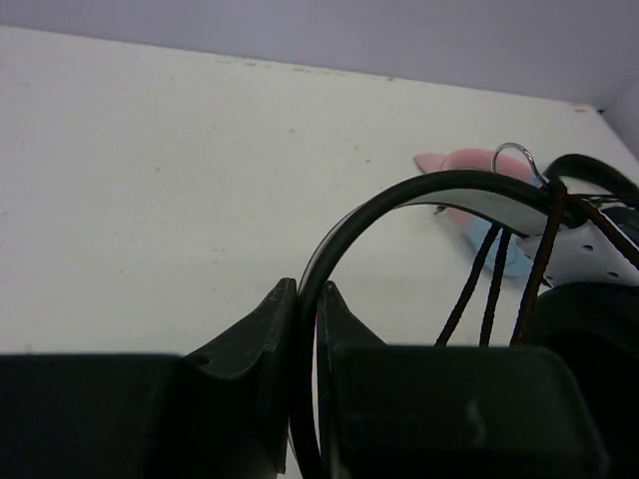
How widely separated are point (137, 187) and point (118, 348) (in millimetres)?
173

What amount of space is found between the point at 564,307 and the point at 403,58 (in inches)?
21.86

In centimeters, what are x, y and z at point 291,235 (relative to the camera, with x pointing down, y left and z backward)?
(-1.0, 3.3, -41.7)

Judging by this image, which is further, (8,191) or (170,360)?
(8,191)

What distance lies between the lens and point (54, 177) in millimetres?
387

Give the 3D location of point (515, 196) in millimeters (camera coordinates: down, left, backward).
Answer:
(-18, -74, -147)

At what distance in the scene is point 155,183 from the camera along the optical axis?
41.3cm

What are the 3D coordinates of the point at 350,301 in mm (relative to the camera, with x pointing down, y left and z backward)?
(57, -28, -387)

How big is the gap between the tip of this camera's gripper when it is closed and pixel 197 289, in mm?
236

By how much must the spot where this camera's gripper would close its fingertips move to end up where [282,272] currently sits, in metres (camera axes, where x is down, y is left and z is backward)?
(0.012, 0.034, -0.239)

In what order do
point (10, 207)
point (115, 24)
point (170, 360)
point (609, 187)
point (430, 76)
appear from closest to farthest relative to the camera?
1. point (170, 360)
2. point (10, 207)
3. point (115, 24)
4. point (609, 187)
5. point (430, 76)

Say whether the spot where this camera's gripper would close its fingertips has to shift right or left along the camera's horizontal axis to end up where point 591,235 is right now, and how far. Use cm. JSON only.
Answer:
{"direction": "right", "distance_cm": 10.9}

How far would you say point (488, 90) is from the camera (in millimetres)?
700

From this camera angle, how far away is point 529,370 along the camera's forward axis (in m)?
0.033

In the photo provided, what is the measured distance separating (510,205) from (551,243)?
21mm

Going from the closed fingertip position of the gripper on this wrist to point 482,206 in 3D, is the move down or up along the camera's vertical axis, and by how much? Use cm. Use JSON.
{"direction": "up", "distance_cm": 3.2}

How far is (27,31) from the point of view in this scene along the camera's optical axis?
49.8 centimetres

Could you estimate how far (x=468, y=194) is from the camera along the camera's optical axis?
0.151m

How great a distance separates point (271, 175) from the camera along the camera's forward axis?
0.459 m

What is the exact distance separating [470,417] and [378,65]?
673 mm

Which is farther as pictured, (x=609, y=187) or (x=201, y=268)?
(x=609, y=187)

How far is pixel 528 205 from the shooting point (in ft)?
0.491

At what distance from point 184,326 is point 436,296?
0.836 feet

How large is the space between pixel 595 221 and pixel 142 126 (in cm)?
45.9

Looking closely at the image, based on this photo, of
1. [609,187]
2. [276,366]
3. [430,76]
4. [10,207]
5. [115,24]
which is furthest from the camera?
[430,76]

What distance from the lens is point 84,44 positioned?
0.511 metres

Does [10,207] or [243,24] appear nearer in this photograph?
[10,207]
